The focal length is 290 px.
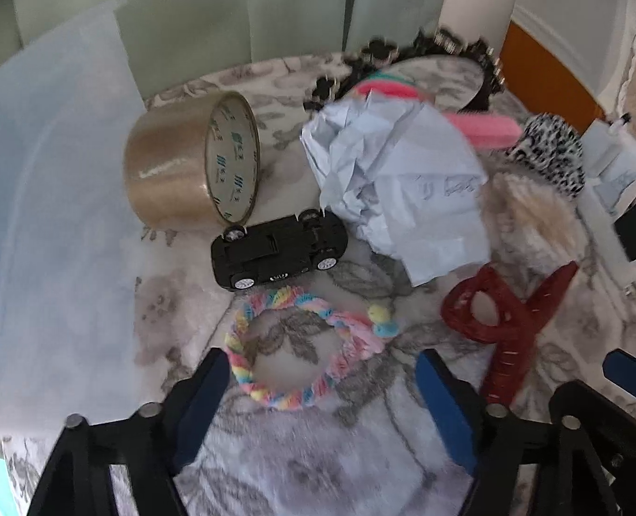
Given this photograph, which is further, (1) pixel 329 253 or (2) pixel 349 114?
(1) pixel 329 253

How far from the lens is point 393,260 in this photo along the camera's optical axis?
160 mm

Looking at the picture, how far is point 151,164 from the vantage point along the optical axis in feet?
0.413

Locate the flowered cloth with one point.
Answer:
(322, 493)

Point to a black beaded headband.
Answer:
[439,44]

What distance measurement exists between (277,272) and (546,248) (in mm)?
170

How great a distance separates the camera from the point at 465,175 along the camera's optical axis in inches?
4.09

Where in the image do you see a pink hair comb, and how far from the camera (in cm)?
(486, 128), 14.7 cm

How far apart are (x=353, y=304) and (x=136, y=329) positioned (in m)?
0.133

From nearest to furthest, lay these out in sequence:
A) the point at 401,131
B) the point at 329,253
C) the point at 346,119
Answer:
the point at 401,131, the point at 346,119, the point at 329,253

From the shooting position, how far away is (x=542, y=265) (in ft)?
0.492

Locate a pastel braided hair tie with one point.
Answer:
[294, 343]

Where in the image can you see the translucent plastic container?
[41,217]

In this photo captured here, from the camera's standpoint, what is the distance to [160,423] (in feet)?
0.203

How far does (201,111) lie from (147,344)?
0.436 feet

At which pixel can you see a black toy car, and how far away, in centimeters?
(275,252), 14.2 centimeters

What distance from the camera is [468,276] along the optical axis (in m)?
0.152

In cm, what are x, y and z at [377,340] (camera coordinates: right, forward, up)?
(3.0, 13.9, -4.1)

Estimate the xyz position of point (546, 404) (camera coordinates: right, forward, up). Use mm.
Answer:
(132, 110, -82)

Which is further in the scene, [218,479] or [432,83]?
[432,83]

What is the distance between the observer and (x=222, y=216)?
5.96 inches

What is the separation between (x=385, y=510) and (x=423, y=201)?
14.5 cm

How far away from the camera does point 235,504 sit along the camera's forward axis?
0.101 metres
